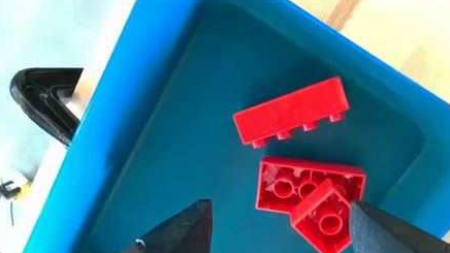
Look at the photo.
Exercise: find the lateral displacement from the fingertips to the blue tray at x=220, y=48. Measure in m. Left: 0.034 metres
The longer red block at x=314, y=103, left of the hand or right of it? Right
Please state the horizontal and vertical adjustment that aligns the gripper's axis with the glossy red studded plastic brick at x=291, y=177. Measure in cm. Right: 1.2 centimetres; down: 2.7 centimetres
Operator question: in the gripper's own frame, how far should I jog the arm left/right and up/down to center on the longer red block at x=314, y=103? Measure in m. Right: 0.022 metres; up: 0.020 metres
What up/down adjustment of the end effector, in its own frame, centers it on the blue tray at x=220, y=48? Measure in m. Up: 0.049 metres
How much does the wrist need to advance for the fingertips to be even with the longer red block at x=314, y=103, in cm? 9.1 centimetres
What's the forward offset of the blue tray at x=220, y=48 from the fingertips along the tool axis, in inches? 5.4 inches
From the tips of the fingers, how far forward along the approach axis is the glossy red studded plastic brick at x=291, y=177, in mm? 97 millimetres
